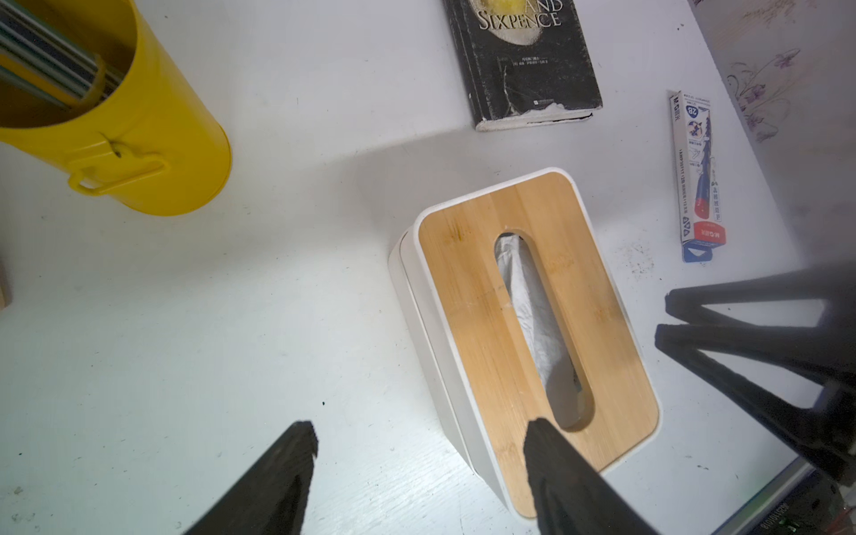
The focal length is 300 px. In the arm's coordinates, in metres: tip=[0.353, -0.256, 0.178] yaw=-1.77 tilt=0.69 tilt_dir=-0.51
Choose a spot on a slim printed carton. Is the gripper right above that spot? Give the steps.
Slim printed carton: at (699, 176)
Going straight down, the gripper lands at: (374, 365)
Error right in the picture ≈ 0.379 m
Error up in the picture ≈ 0.193 m
Picture right, in the arm's axes = (cos(yaw), sin(yaw)) = (cos(-1.77), sin(-1.77)) = (-0.198, -0.980)
Picture up, in the arm's axes = (-sin(yaw), cos(yaw)) = (0.980, -0.198)
Move = error right × picture right + error up × picture up = 0.379 × (-0.198, -0.980) + 0.193 × (0.980, -0.198) = (0.114, -0.410) m
New position = tip + move = (0.353, -0.256) + (0.114, -0.410) = (0.467, -0.666) m
Distance to move = √(0.114² + (-0.410)²) = 0.426 m
Lined up (within 0.02 m)? 0.426 ≥ 0.02, so no
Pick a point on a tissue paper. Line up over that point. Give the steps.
Tissue paper: at (533, 314)
Going straight down, the gripper lands at: (374, 365)
Error right in the picture ≈ 0.105 m
Error up in the picture ≈ 0.037 m
Picture right, in the arm's axes = (cos(yaw), sin(yaw)) = (cos(-1.77), sin(-1.77)) = (-0.198, -0.980)
Picture up, in the arm's axes = (-sin(yaw), cos(yaw)) = (0.980, -0.198)
Move = error right × picture right + error up × picture up = 0.105 × (-0.198, -0.980) + 0.037 × (0.980, -0.198) = (0.015, -0.110) m
New position = tip + move = (0.353, -0.256) + (0.015, -0.110) = (0.368, -0.366) m
Distance to move = √(0.015² + (-0.110)²) = 0.111 m
Already lined up (within 0.02 m)? 0.111 ≥ 0.02, so no
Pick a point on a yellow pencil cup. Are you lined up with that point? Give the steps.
Yellow pencil cup: at (153, 139)
Going straight down, the gripper lands at: (374, 365)
Error right in the picture ≈ -0.132 m
Error up in the picture ≈ 0.126 m
Picture right, in the arm's axes = (cos(yaw), sin(yaw)) = (cos(-1.77), sin(-1.77)) = (-0.198, -0.980)
Picture up, in the arm's axes = (-sin(yaw), cos(yaw)) = (0.980, -0.198)
Move = error right × picture right + error up × picture up = -0.132 × (-0.198, -0.980) + 0.126 × (0.980, -0.198) = (0.150, 0.104) m
New position = tip + move = (0.353, -0.256) + (0.150, 0.104) = (0.503, -0.152) m
Distance to move = √(0.150² + 0.104²) = 0.183 m
Lined up (within 0.02 m)? 0.183 ≥ 0.02, so no
